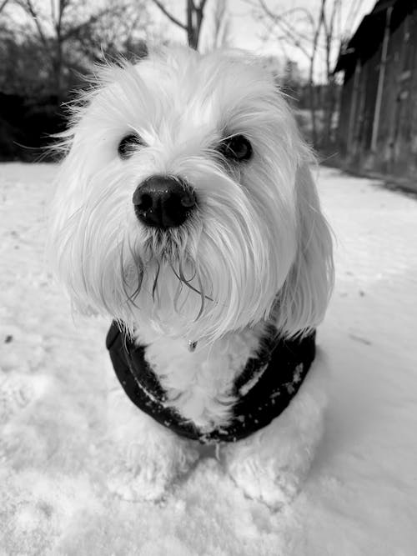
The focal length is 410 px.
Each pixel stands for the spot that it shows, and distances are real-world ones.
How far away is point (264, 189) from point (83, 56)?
785 inches

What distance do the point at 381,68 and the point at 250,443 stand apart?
12.8m

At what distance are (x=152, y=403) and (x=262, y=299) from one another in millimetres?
599

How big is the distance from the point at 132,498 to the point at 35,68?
736 inches

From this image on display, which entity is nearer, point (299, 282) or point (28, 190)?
point (299, 282)

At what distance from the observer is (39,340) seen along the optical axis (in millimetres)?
2424

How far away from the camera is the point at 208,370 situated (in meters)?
1.43

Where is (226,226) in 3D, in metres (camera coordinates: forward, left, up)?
(1.02, -0.04, 0.13)

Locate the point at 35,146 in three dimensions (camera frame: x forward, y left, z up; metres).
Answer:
(11.95, 5.02, 3.82)

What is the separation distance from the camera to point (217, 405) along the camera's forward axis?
1.44 meters

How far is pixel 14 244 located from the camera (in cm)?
420

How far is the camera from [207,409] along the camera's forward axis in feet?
4.74

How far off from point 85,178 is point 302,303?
2.69 ft

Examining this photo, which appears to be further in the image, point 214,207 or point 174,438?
point 174,438

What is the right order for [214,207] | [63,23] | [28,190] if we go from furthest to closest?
[63,23] → [28,190] → [214,207]

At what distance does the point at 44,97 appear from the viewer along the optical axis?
12039 millimetres

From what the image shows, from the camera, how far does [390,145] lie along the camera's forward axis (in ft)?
34.0

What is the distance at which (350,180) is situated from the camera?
34.1 feet

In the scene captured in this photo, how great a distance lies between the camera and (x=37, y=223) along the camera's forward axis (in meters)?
5.15

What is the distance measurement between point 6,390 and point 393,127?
35.8 ft

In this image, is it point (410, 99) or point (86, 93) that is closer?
point (86, 93)

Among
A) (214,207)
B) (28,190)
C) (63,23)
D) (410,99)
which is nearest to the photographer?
(214,207)

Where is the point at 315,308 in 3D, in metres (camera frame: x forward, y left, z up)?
(1.38, -0.36, -0.10)
